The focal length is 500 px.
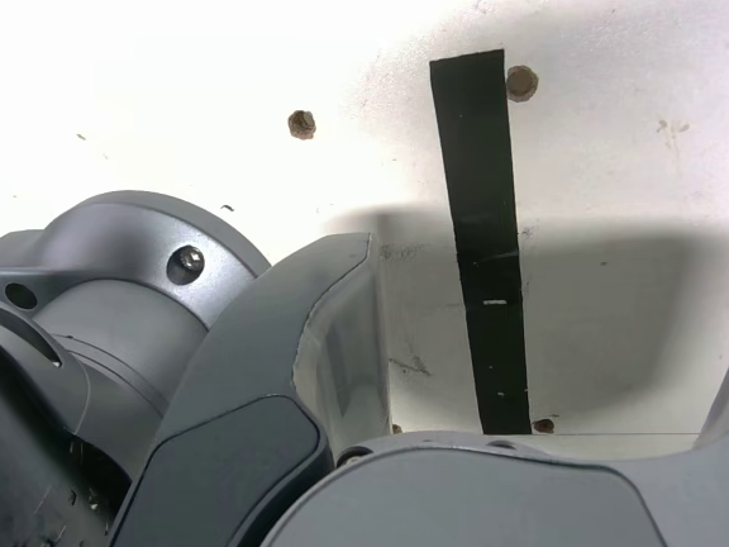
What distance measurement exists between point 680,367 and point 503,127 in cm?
11.1

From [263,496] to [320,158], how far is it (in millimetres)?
113

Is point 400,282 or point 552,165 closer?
point 552,165

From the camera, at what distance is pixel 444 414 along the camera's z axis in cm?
20.6

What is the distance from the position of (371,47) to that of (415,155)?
33mm

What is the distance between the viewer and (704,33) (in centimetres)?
12.1

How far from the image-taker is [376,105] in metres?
0.144

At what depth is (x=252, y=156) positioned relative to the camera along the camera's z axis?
15.9 cm

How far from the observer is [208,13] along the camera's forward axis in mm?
139

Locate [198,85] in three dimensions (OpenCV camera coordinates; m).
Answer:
(-0.050, -0.057, 0.150)

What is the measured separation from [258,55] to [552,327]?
131mm

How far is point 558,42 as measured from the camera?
0.128m

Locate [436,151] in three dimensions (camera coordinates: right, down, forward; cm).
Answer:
(2.1, -3.7, 14.8)

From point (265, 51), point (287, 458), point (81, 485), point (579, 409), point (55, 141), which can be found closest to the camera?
point (287, 458)

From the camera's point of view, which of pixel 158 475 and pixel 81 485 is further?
pixel 81 485

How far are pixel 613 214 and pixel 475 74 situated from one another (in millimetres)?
60

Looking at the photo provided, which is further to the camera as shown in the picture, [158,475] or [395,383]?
[395,383]

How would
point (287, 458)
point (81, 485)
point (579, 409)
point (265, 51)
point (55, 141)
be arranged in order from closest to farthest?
point (287, 458), point (81, 485), point (265, 51), point (55, 141), point (579, 409)

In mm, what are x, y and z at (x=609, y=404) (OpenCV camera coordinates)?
(95, 51, 188)

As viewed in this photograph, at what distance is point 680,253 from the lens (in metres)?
0.151

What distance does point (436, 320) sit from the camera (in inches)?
7.13

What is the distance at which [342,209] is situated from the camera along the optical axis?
6.45 inches

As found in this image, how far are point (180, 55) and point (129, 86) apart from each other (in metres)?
0.021
